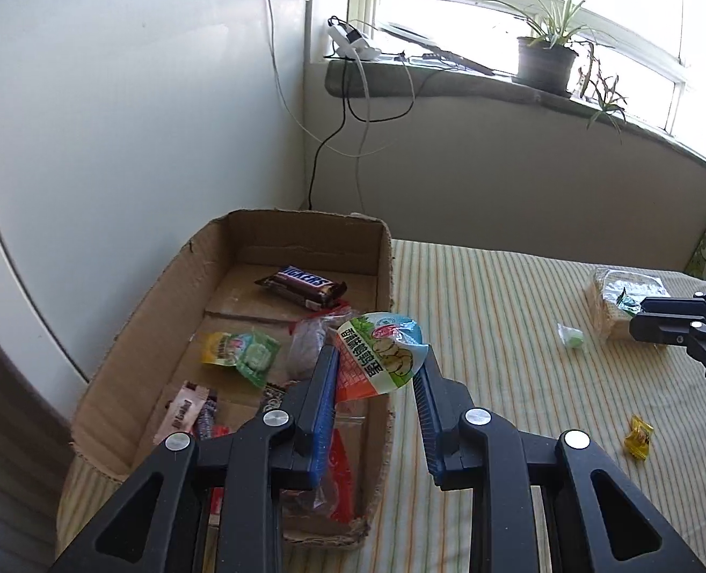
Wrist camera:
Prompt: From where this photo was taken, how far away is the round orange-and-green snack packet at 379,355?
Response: About 109 mm from the camera.

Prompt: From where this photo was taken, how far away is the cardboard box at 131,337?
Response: About 187 mm from the camera.

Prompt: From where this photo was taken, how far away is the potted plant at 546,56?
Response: About 464 mm from the camera.

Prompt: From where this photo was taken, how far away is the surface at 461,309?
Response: About 296 mm from the camera.

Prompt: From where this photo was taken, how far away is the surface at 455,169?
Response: About 620 mm from the camera.

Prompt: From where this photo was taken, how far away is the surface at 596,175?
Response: About 563 mm from the camera.

